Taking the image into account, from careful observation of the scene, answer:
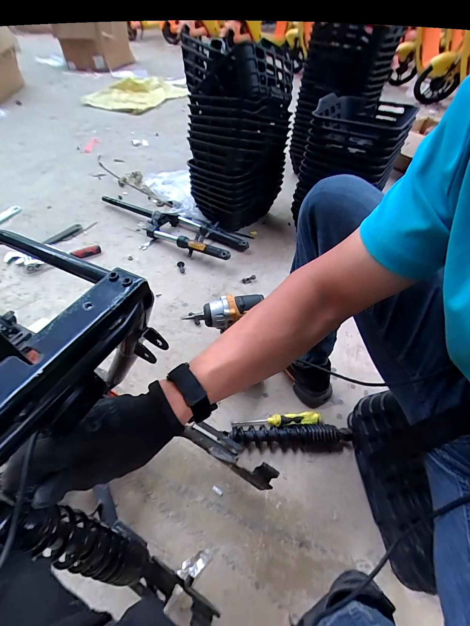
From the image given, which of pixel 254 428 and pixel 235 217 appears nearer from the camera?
pixel 254 428

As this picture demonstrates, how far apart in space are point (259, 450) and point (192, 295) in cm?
51.8

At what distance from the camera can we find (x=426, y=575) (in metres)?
0.44

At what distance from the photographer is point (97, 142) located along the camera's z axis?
1824 mm

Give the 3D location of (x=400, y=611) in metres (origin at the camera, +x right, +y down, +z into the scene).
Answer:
(0.271, 0.490, 0.476)

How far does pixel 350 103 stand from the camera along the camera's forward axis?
1.12m

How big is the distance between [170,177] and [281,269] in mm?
853

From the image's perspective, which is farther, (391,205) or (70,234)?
(70,234)

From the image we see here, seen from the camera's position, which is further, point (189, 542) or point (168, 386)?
point (189, 542)

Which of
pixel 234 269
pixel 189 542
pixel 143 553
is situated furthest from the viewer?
pixel 234 269

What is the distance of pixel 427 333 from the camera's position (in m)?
0.39

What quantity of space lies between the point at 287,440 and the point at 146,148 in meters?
1.91

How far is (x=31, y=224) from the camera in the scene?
121.5cm

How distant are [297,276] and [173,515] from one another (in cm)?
51.3

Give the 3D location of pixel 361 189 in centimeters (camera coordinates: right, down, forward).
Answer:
(17.7, -17.3, 40.6)

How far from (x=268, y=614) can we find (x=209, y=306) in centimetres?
51.8

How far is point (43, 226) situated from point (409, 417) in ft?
4.66

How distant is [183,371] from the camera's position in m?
0.32

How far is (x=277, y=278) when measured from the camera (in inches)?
39.78

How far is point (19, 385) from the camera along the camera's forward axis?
0.636 feet

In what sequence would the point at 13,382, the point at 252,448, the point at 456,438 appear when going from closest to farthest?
the point at 13,382, the point at 456,438, the point at 252,448

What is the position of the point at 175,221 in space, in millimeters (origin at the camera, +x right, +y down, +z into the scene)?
(-245, -379, 1202)

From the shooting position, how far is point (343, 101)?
1.05 m
